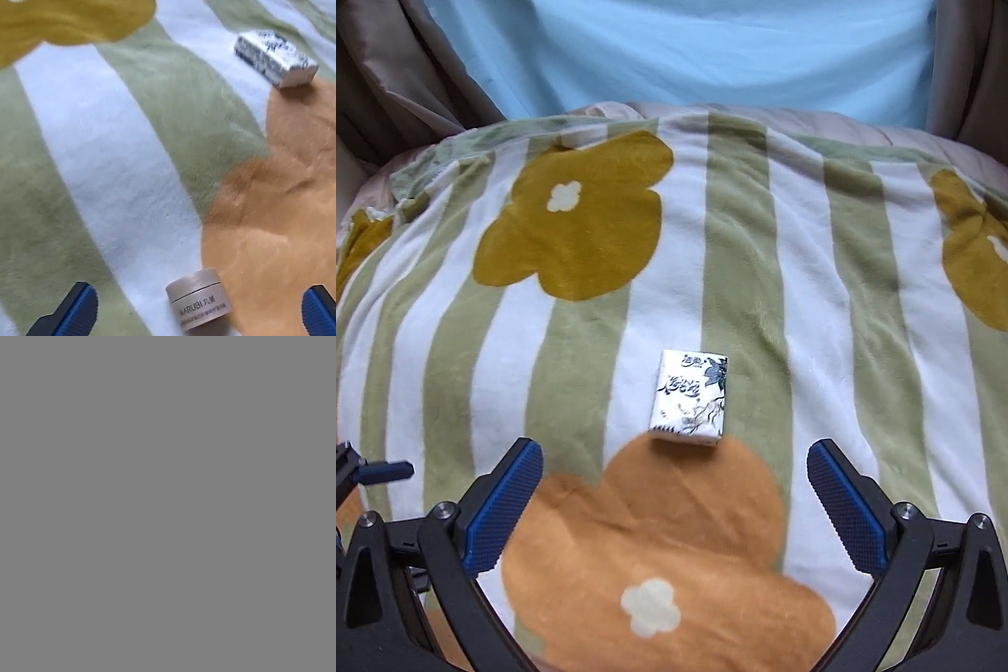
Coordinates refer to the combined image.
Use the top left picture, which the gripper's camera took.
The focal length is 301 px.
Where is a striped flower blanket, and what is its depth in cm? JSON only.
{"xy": [16, 183], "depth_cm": 14.2}
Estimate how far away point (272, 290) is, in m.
0.180
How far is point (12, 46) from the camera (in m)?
0.183
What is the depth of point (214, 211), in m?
0.180
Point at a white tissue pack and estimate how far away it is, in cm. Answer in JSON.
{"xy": [276, 57], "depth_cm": 21.3}
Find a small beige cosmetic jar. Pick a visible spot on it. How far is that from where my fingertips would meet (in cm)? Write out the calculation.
Where the fingertips would meet: pixel (201, 288), depth ≈ 13.1 cm
Small beige cosmetic jar: pixel (199, 305), depth ≈ 15.7 cm
Ahead = object depth - fingertip depth = 15.7 - 13.1 = 2.6 cm
Right of the fingertips ≈ -0.1 cm
Down from the fingertips ≈ 1.7 cm
Straight-line distance = √(ahead² + right² + down²) = √(2.6² + (-0.1)² + 1.7²) = 3.1 cm
